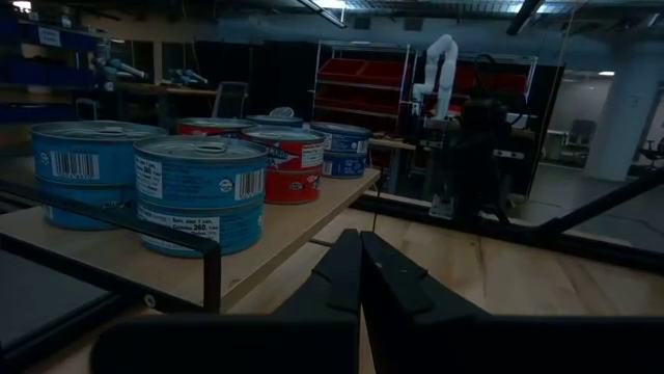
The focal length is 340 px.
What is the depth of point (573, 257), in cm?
64.4
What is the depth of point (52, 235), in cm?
21.9
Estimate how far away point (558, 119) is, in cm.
456.0
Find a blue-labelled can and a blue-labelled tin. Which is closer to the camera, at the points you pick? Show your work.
Blue-labelled can: pixel (347, 138), depth ≈ 43.6 cm
Blue-labelled tin: pixel (199, 171), depth ≈ 20.5 cm
Comparison: 20.5 < 43.6
Closer to the camera: blue-labelled tin
